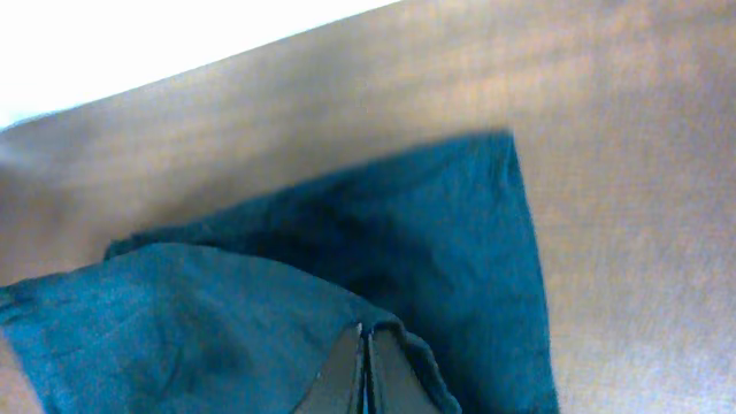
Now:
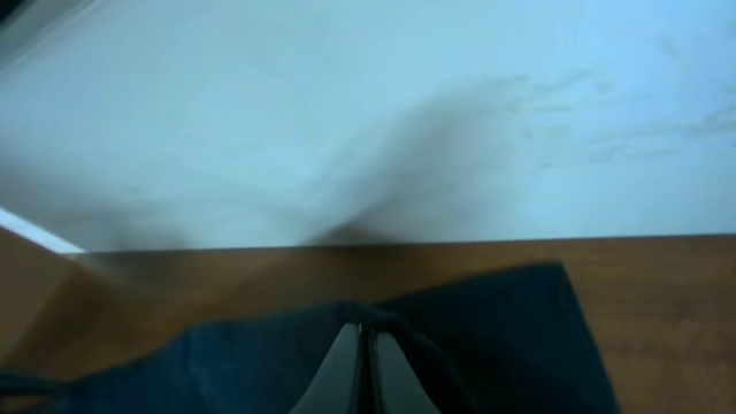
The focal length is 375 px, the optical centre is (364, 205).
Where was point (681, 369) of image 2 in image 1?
[612, 56]
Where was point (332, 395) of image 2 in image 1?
on the gripper
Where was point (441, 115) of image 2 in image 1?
out of view
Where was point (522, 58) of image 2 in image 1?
out of view
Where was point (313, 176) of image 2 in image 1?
out of view
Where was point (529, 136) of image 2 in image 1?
out of view
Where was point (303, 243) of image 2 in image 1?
[223, 50]
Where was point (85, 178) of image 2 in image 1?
out of view
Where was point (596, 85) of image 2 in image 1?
out of view
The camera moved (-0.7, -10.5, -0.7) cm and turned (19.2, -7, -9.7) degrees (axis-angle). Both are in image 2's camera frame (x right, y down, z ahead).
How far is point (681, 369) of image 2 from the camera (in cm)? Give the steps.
Same point in image 1: (612, 56)
Lens distortion: small
Corrected for the turn = (612, 56) rotated by (-19.2, 7, 9.7) degrees = (679, 229)
Disparity in y = 229 − 369 = -140 px
Pixels from centre = 229 − 205 = 24 px
Depth = (focal length × move down − pixels from centre × move ahead) ÷ disparity = (375 × (-10.5) − 24 × (-0.7)) ÷ (-140) = (-3937.5 − (-16.8)) ÷ (-140) = -3920.7 ÷ (-140) = 28.0 cm
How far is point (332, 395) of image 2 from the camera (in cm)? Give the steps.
Same point in image 1: it moves with the camera, so can't triangulate
Estimated depth ≈ 5.9 cm
